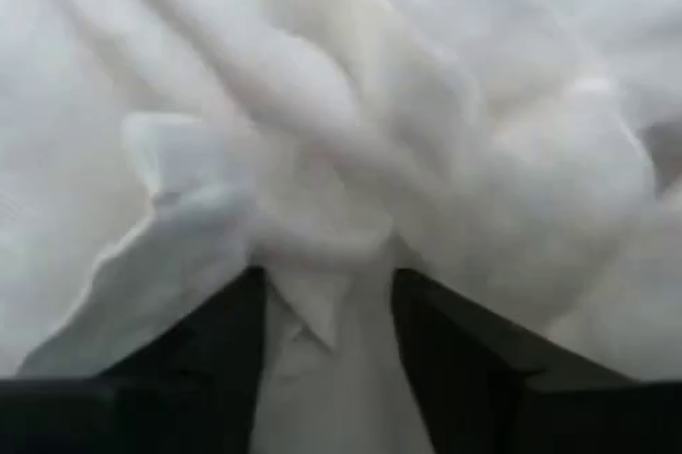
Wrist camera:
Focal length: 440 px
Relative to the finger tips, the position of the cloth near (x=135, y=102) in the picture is higher.
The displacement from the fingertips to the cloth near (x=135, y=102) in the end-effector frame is 4.7 cm to the left, 4.5 cm up and 1.2 cm forward.
